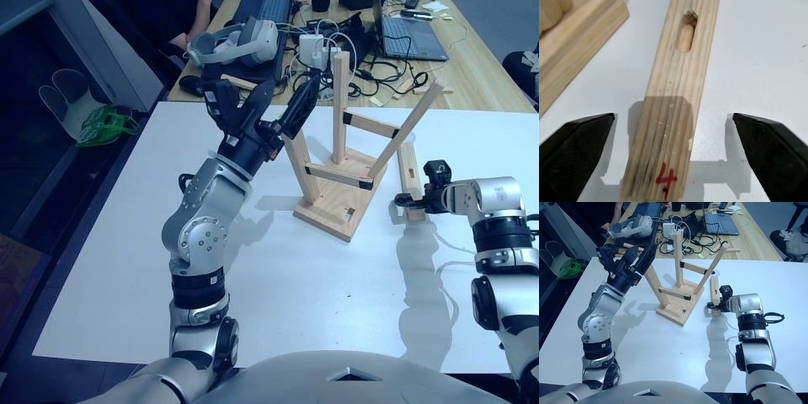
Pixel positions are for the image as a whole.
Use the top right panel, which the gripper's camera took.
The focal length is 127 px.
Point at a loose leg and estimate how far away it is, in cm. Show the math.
Pixel: (682, 63)
Endpoints: (644, 96), (699, 106)
Size in the image = √((699 − 644)² + (106 − 96)²) = 56 px
Real size ≈ 4.0 cm
Distance from the camera = focal length × real size ÷ size in the image = 127 × 4.0 ÷ 56 = 9.1 cm
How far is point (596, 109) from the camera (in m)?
0.11
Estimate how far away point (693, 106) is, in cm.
9.2
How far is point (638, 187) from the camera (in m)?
0.08
